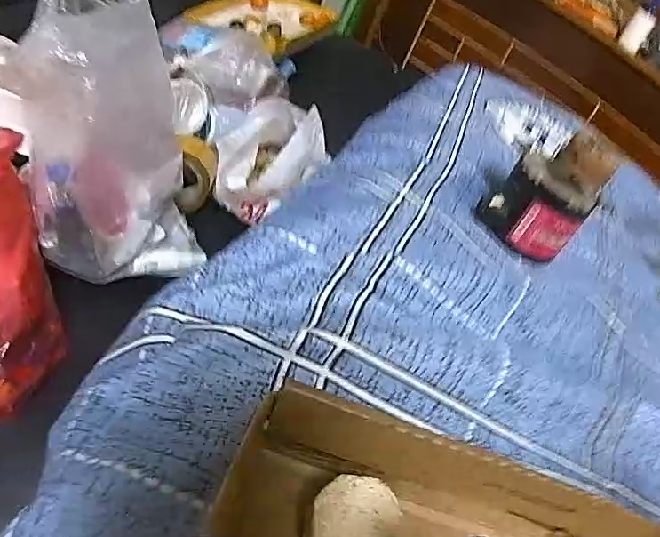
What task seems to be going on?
Putting items into a box
Give me the depth of the cardboard box at (x=520, y=484). I need it in cm.
17.3 cm
Is the spot at (x=353, y=524) less than 20 cm from the camera? Yes or no?
yes
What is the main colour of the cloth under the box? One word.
Blue
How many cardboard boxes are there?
There is one cardboard box.
